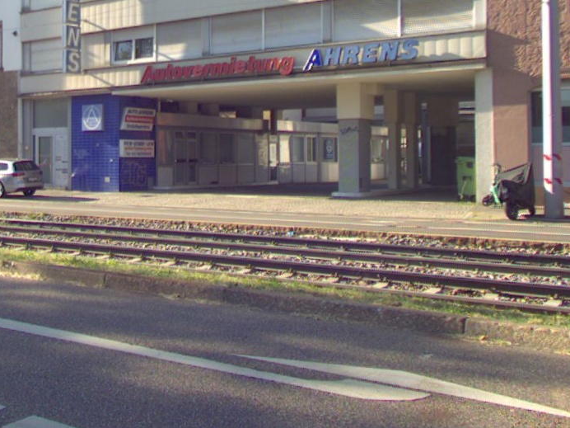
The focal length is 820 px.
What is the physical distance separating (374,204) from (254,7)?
7.86 metres

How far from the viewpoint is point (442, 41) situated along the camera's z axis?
26.4 meters

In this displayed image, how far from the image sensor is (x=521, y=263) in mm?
13440

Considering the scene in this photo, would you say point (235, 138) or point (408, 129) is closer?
point (408, 129)

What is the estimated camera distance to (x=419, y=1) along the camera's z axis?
88.2 feet

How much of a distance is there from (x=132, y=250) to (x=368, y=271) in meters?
3.81

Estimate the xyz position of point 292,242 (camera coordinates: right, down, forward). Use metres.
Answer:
(0.08, 0.47, 15.19)

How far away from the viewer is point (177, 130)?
3614cm

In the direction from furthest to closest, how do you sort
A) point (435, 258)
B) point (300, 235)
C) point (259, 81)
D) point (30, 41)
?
1. point (30, 41)
2. point (259, 81)
3. point (300, 235)
4. point (435, 258)

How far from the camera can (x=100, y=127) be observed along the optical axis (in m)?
33.0

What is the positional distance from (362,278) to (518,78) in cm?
1616

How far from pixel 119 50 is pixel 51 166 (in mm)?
5797

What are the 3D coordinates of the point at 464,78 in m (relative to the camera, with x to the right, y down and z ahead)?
(5.64, -4.34, 28.85)

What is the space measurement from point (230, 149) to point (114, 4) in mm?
10560

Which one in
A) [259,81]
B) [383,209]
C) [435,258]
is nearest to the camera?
[435,258]

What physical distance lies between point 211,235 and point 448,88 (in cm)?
1887

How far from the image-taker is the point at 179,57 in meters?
31.1

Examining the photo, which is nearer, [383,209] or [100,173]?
[383,209]

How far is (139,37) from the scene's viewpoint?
31918mm

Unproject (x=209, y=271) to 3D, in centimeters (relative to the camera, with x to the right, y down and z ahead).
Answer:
(-95, 71, 1046)

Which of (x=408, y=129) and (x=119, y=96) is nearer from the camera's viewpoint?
(x=119, y=96)

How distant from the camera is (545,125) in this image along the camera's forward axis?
26.1m

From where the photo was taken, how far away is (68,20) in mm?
31997
